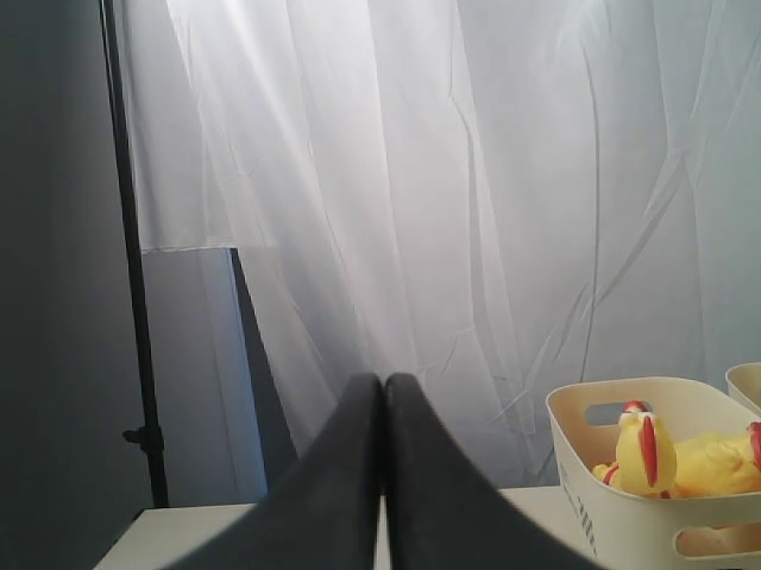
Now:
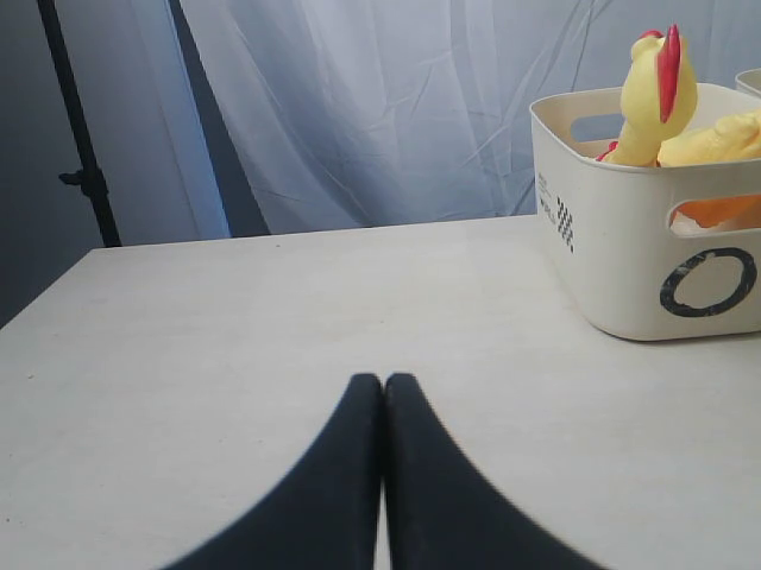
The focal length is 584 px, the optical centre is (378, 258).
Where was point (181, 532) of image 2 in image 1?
out of view
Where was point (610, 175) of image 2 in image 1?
[618, 499]
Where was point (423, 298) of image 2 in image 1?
out of view
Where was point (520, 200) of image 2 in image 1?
[545, 459]
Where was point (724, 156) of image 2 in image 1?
[717, 479]
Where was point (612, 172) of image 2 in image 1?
[620, 498]
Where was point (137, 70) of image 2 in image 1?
[199, 327]
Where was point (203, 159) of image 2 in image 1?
[249, 404]
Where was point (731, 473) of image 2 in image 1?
out of view
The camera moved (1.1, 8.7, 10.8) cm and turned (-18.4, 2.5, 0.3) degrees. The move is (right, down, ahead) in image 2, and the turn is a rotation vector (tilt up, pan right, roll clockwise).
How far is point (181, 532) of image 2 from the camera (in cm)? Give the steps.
In image 1: out of view, so can't triangulate
Depth ≈ 34.6 cm
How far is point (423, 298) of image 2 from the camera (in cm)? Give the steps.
In image 1: out of view, so can't triangulate
Depth ≈ 55.2 cm
